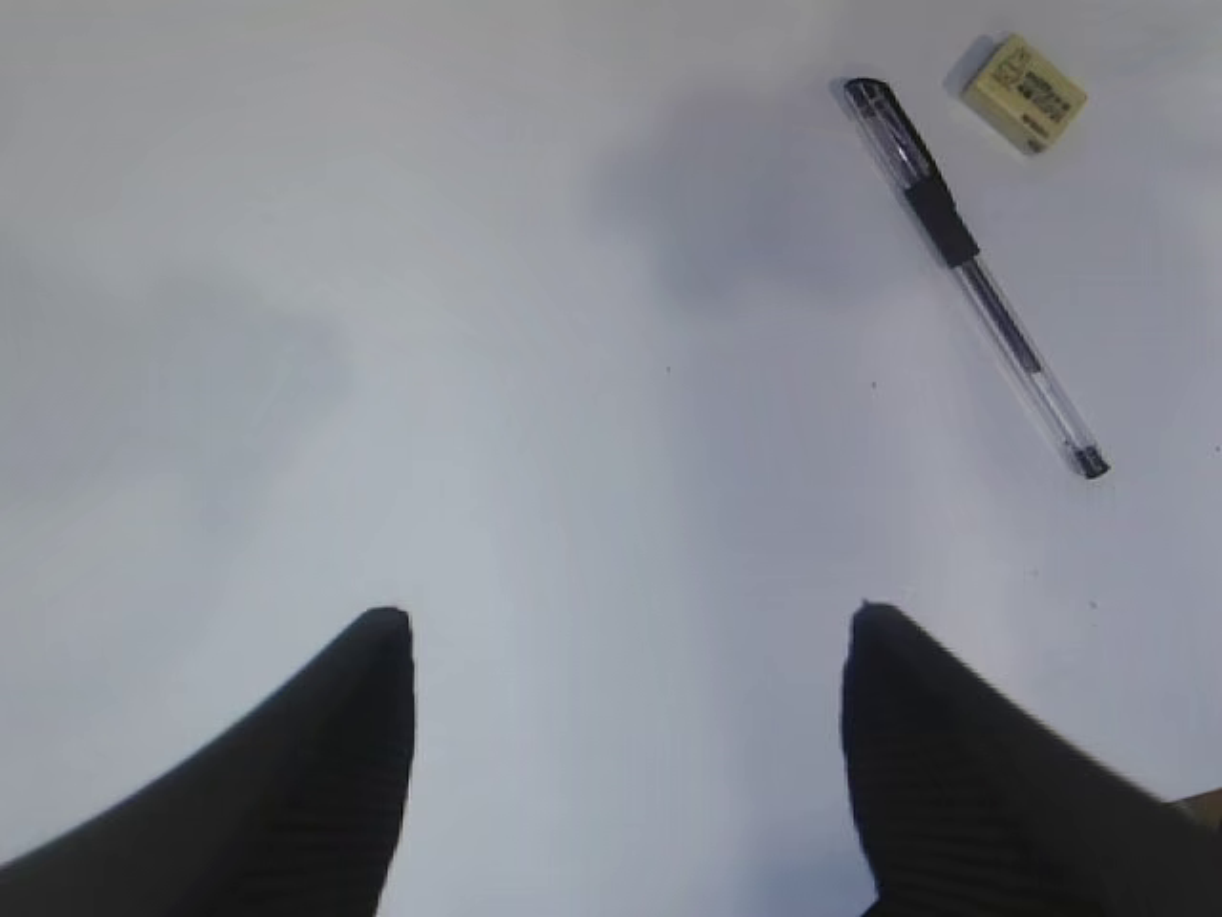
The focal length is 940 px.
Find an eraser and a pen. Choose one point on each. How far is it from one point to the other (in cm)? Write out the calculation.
Eraser: pixel (1026, 92), depth ≈ 29.9 cm
Pen: pixel (974, 277), depth ≈ 30.8 cm
Gap across the image ≈ 5.8 cm
Depth gap = 30.8 − 29.9 = 0.9 cm
Distance = √(gap across the image² + depth gap²) = √(5.8² + 0.9²) = 5.9 cm
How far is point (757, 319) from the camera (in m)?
0.305
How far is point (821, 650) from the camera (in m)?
0.308
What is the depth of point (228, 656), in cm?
29.4
